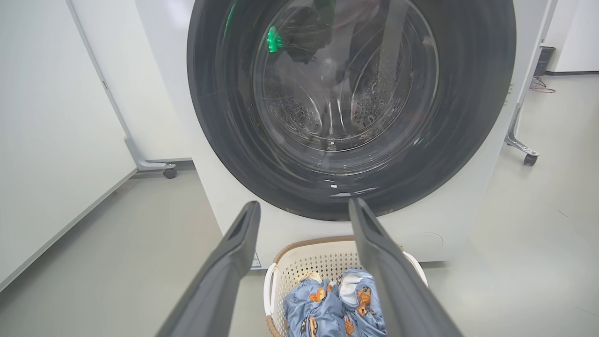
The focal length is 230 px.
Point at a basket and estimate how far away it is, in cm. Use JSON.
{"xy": [325, 255], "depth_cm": 54.6}
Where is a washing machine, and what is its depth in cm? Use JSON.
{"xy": [344, 97], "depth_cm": 42.7}
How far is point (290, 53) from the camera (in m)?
0.375
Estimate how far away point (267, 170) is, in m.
0.437
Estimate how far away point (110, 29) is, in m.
0.808
